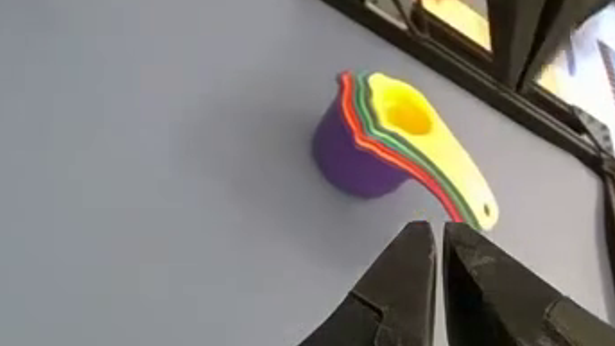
Compute the norm of the vector from point (361,181) to the measuring cups at (389,142).
a: 25 mm
b: 46 mm
b
Compared to point (357,112), how much farther from the lens is point (578,180)?
a: 207 mm
b: 96 mm
a
How far away does the measuring cups at (389,142) sit from the point where this was shot?
a: 242 mm
b: 389 mm
b
Give the depth of point (208,99) relative to the camera.
a: 428 mm
b: 82 mm
c: 142 mm
d: 247 mm
a
What distance separates point (481,190) from the camera?
a: 404 mm
b: 107 mm
c: 259 mm
d: 166 mm
a
Find the depth of point (305,88).
a: 486 mm
b: 224 mm
a
Identify the one closer to the camera: point (361,181) or point (31,343).
a: point (31,343)
b: point (361,181)
a
Between point (481,190) and point (305,88), how far is it?
a: 82 mm
b: 169 mm
b
